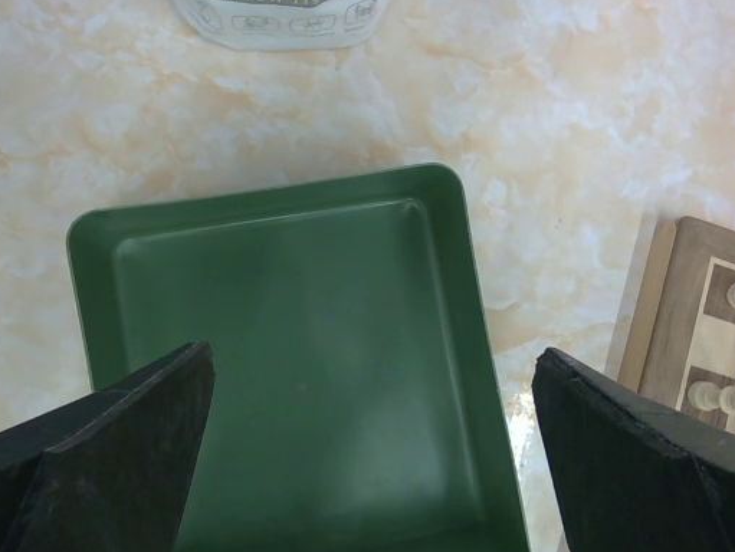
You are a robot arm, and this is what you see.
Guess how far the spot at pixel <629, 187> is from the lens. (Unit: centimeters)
34.7 centimetres
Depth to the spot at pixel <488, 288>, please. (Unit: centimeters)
32.8 centimetres
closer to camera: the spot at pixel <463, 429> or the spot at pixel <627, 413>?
the spot at pixel <627, 413>
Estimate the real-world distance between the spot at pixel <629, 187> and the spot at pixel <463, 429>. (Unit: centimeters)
18.0 centimetres
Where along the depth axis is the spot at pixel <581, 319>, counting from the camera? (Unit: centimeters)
33.5 centimetres
